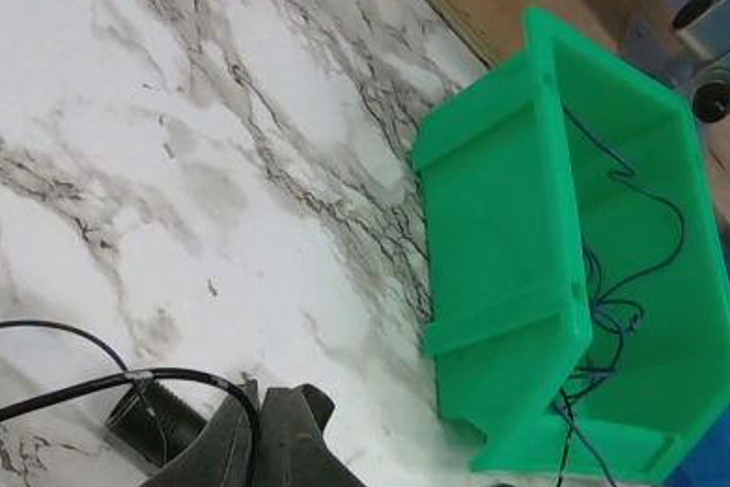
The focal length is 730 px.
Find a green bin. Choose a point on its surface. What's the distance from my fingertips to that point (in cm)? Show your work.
Where the fingertips would meet: pixel (268, 407), depth ≈ 14.9 cm
Green bin: pixel (521, 189), depth ≈ 28.2 cm
Ahead = object depth - fingertip depth = 28.2 - 14.9 = 13.3 cm
Right of the fingertips ≈ 9.2 cm
Down from the fingertips ≈ -6.7 cm
Straight-line distance = √(ahead² + right² + down²) = √(13.3² + 9.2² + (-6.7)²) = 17.5 cm
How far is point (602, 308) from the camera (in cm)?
36.2
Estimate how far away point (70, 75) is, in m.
0.254
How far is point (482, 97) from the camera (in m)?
0.310
